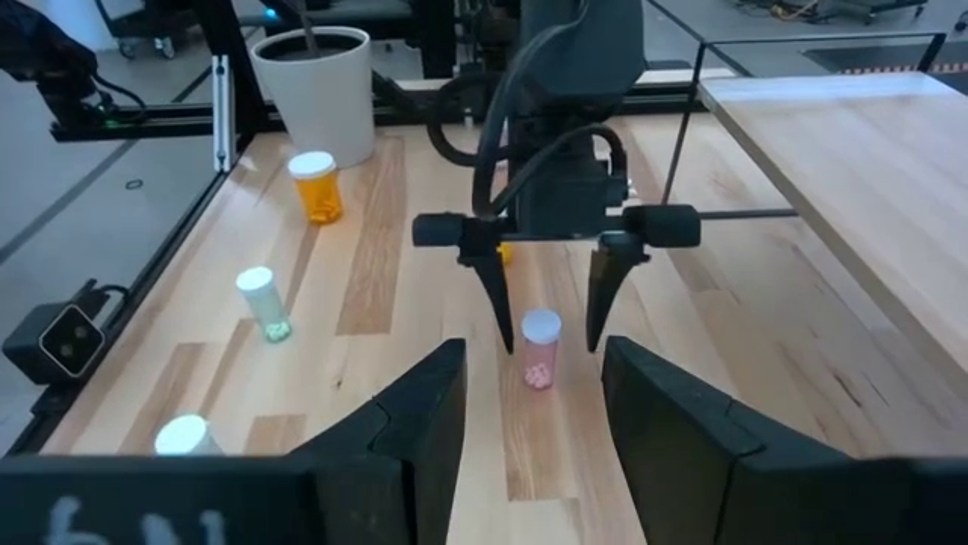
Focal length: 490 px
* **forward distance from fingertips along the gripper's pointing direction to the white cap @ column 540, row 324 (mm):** 202
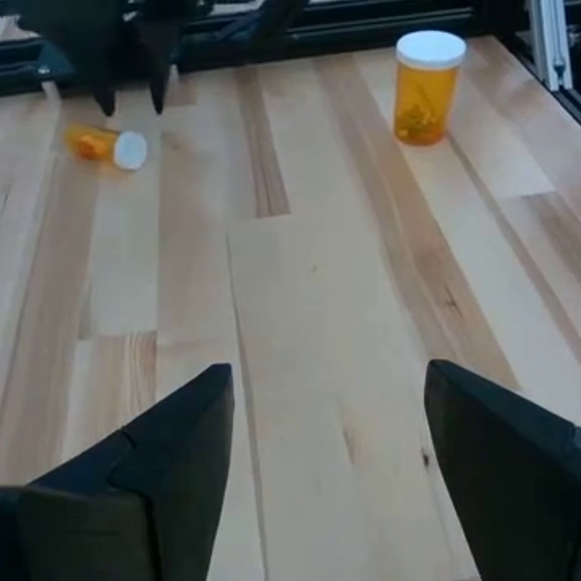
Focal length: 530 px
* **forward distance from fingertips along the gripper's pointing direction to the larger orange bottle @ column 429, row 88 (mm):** 285
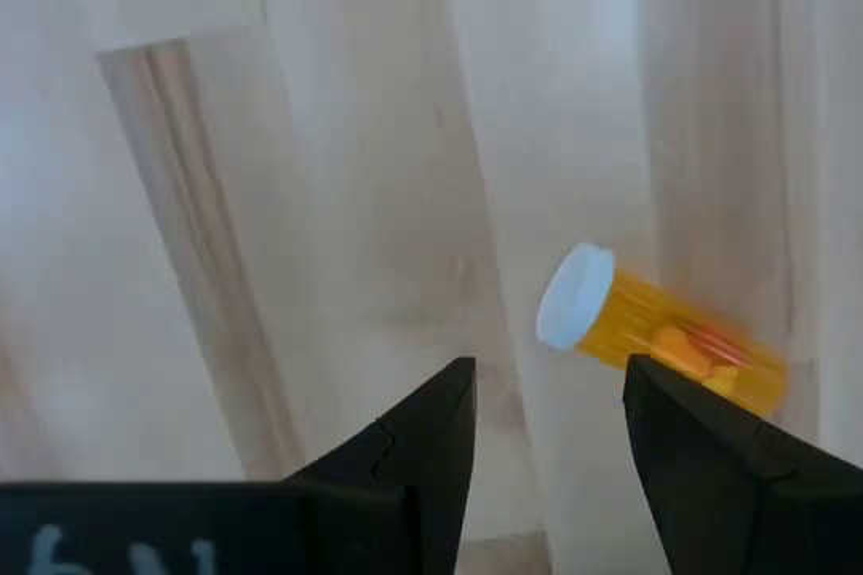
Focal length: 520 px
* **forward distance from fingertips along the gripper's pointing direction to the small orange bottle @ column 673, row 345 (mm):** 32
